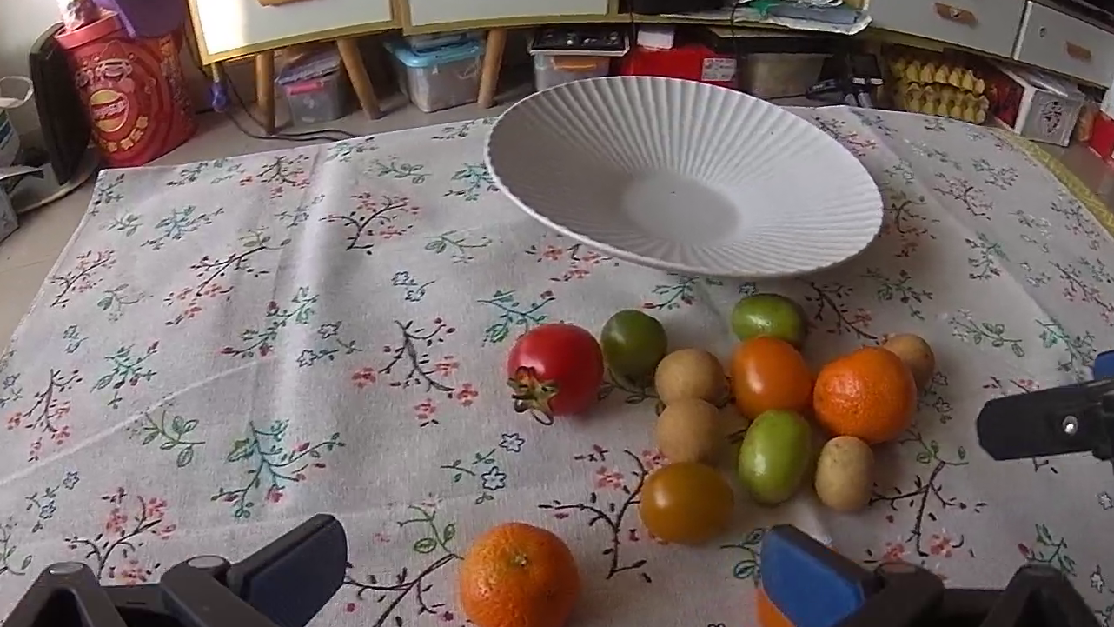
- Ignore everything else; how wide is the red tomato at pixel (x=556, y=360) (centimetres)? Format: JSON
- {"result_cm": 3.7}
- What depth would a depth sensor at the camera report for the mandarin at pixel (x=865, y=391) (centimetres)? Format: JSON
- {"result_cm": 22.0}
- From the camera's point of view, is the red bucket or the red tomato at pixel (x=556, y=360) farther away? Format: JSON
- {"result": "red bucket"}
